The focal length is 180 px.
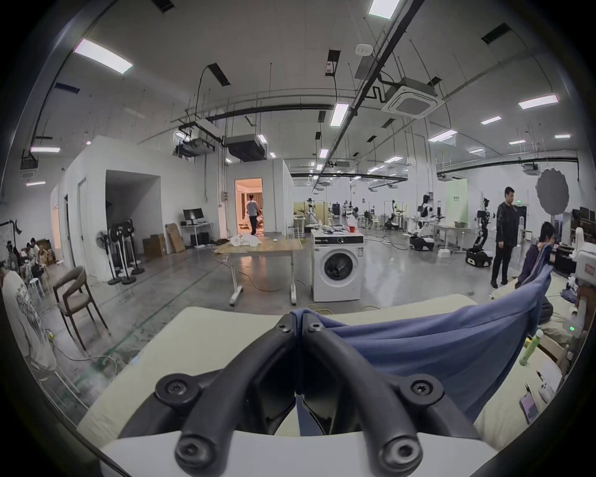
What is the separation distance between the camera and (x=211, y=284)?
8.507ft

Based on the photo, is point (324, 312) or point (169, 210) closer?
point (324, 312)

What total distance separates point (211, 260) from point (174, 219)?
2.309 m

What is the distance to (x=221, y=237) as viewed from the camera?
247.79 inches

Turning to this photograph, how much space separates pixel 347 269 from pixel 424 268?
2064 mm

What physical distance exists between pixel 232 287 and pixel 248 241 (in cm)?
93.3

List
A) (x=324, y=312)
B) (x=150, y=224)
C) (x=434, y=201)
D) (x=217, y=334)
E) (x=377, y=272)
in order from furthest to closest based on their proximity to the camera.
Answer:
(x=434, y=201)
(x=150, y=224)
(x=377, y=272)
(x=324, y=312)
(x=217, y=334)

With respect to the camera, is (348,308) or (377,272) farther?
(377,272)

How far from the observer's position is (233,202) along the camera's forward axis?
6760mm

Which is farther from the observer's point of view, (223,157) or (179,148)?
(223,157)

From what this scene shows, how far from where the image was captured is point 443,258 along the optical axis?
10.974 ft

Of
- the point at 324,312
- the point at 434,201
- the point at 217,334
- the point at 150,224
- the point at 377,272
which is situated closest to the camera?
the point at 217,334

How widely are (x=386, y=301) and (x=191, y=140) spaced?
657.7 cm

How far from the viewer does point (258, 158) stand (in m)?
6.269

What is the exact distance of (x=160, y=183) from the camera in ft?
12.938

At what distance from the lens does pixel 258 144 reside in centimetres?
541.7

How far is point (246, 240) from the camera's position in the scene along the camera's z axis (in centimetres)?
214.3

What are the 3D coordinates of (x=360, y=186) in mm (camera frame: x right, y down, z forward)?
(2846, -2410, 7567)

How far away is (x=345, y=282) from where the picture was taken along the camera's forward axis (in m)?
2.057

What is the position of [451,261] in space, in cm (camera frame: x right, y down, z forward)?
(356.9, 53.6, 307.4)

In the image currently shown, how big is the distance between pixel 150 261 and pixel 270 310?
13.008ft

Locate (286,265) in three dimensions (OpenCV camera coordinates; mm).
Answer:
(-263, 557, 3678)

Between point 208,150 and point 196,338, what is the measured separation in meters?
6.391
